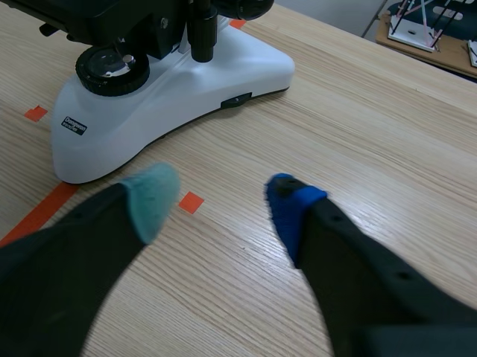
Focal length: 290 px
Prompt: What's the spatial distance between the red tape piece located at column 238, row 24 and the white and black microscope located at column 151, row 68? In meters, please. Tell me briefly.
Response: Estimated: 0.252 m.

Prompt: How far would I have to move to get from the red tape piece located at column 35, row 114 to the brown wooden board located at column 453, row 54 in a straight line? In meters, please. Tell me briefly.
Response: My estimate is 1.240 m.

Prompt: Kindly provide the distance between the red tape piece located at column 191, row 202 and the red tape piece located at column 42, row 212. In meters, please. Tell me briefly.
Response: roughly 0.141 m

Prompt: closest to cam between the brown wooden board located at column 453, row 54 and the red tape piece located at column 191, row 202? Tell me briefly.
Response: The red tape piece is closer to the camera.

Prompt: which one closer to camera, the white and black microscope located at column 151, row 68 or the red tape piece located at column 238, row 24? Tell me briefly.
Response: The white and black microscope is nearer the lens.

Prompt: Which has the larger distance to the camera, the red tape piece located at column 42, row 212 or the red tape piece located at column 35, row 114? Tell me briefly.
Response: I'd go with the red tape piece located at column 35, row 114.

